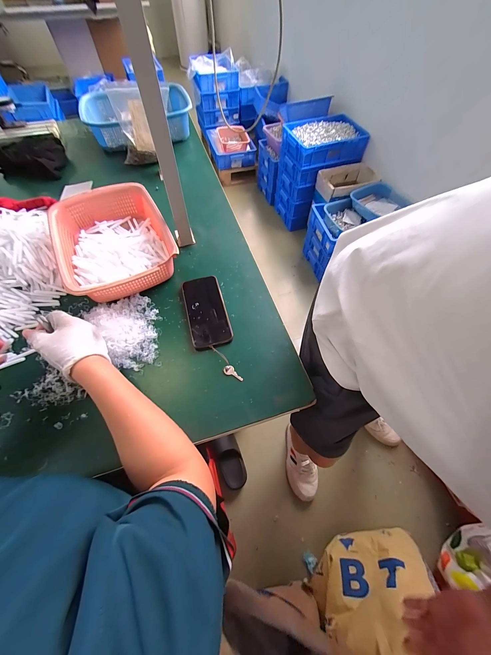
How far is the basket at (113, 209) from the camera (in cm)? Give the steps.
Edge pixels: (55, 260), (166, 223)
True size: about 25.6 cm
Size in the image = sqrt((166 - 55)^2 + (260 - 223)^2) = 117 px
Focal length: about 250 px
Depth = focal length * true size / size in the image = 250 * 25.6 / 117 = 54.7 cm
